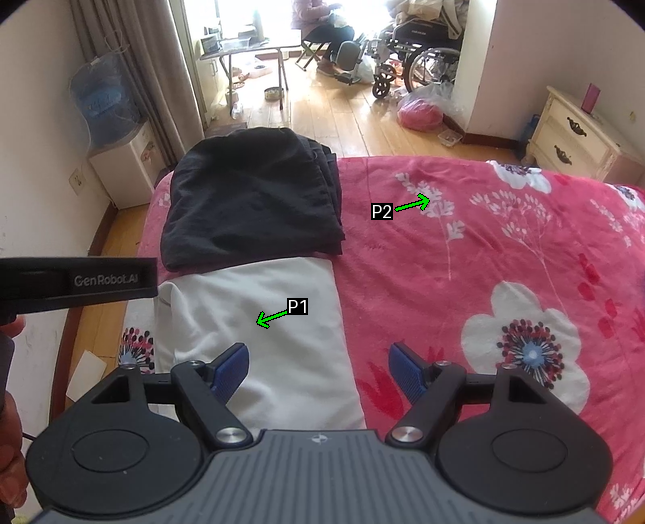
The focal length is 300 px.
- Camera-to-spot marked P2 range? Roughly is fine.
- approximately 52 cm
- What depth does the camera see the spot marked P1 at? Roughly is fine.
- approximately 35 cm
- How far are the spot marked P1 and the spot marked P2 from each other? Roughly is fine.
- approximately 38 cm
